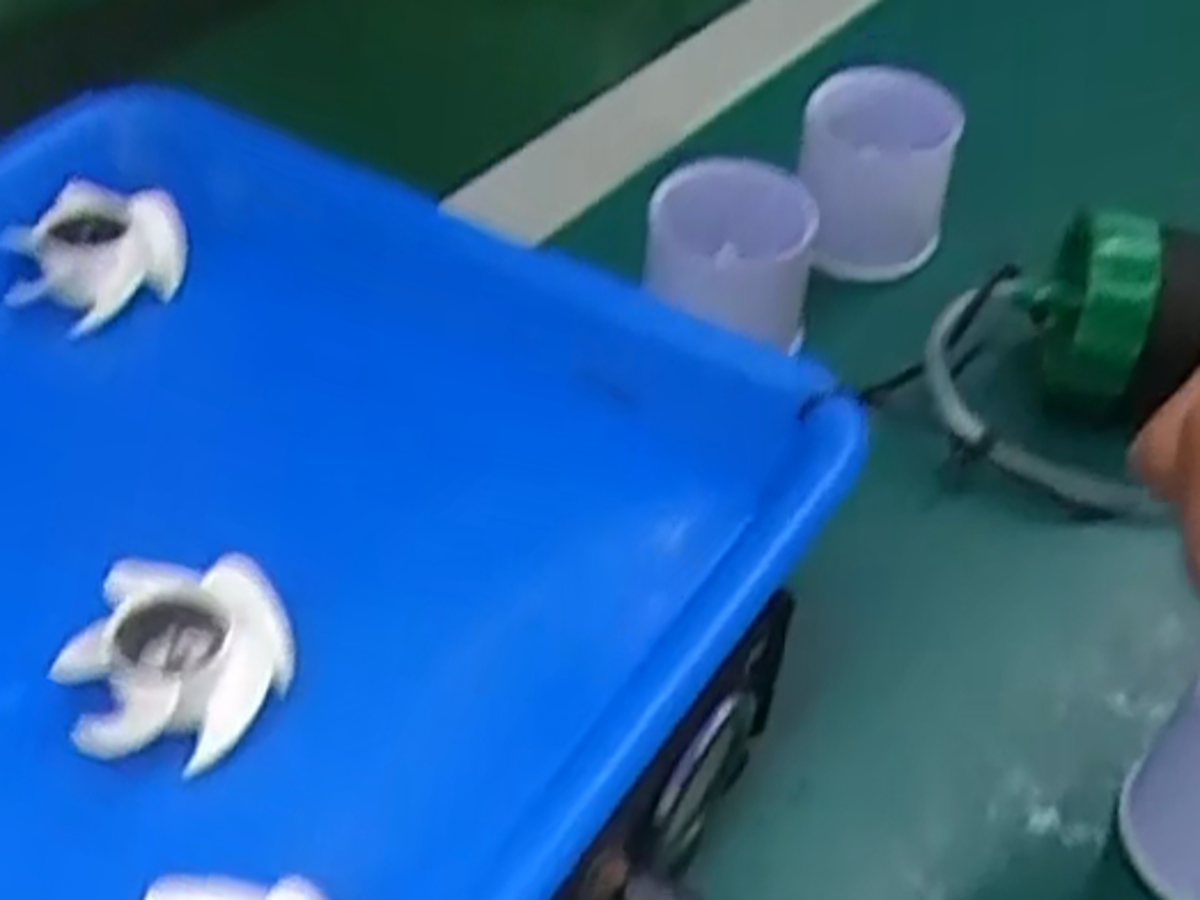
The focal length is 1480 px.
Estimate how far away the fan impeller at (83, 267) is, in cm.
40.0
